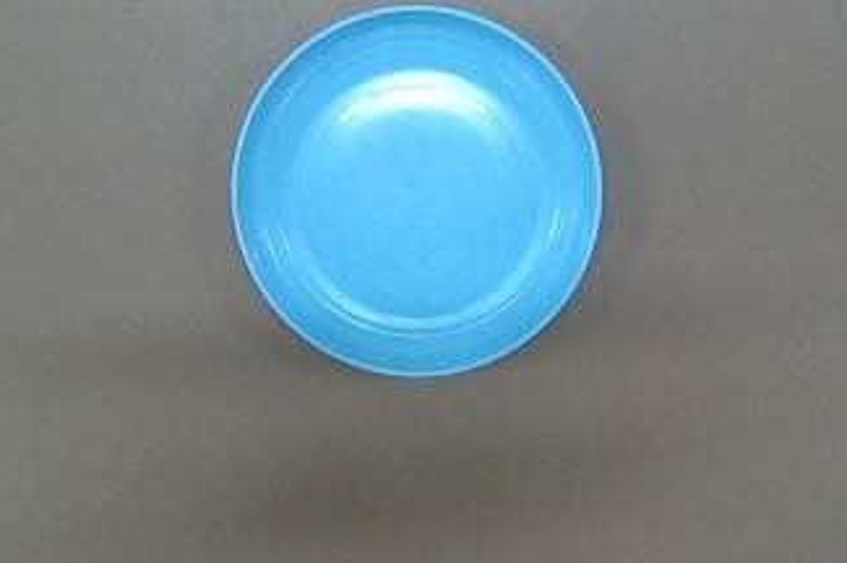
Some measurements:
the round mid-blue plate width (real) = 20 centimetres
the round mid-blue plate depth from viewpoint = 55 centimetres
